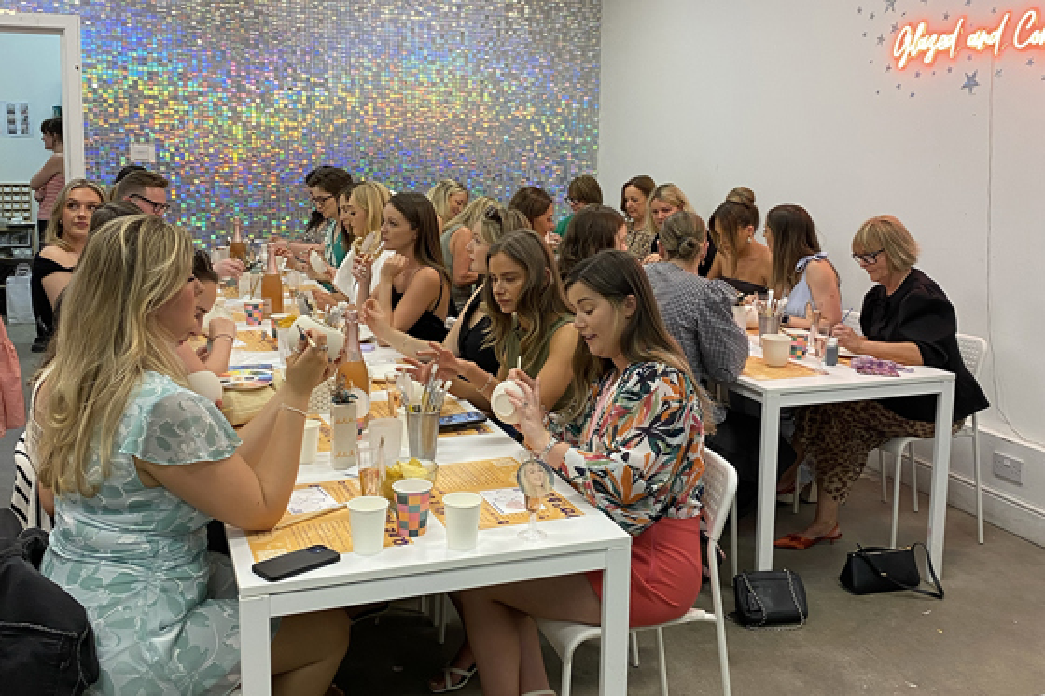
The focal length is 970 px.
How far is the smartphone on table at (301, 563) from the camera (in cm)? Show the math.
Edge pixels: (256, 575), (334, 550)
Physical size ≈ 15.2 cm
Size in the image = √((334 − 256)² + (575 − 550)²) = 82 px
Depth = focal length × physical size ÷ size in the image = 970 × 15.2 ÷ 82 = 179.8 cm
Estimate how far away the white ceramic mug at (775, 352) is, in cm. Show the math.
Edge pixels: (775, 334), (775, 367)
Physical size ≈ 12.7 cm
Size in the image = 367 − 334 = 33 px
Depth = focal length × physical size ÷ size in the image = 970 × 12.7 ÷ 33 = 373.3 cm
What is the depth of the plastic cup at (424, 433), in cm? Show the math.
Edge pixels: (422, 412), (423, 459)
Physical size ≈ 11.8 cm
Size in the image = √((423 − 422)² + (459 − 412)²) = 47 px
Depth = focal length × physical size ÷ size in the image = 970 × 11.8 ÷ 47 = 243.5 cm
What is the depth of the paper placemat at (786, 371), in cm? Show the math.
Edge pixels: (745, 364), (819, 373)
Physical size ≈ 28.0 cm
Size in the image = √((819 − 745)² + (373 − 364)²) = 75 px
Depth = focal length × physical size ÷ size in the image = 970 × 28.0 ÷ 75 = 362.1 cm
